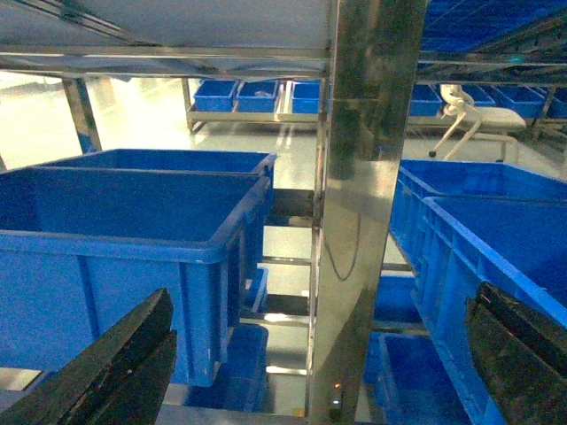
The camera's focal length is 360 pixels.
(1) Give me the side offset to the blue box at 119,258, measured from the fingertips. I need it in metres. Leave out the unit. Use signs: + is left.
Solution: 0.169
(2) Along the gripper's pointing direction, would the blue box at 119,258 lie beyond a 0.1 m advance? Answer yes or no.
Solution: yes
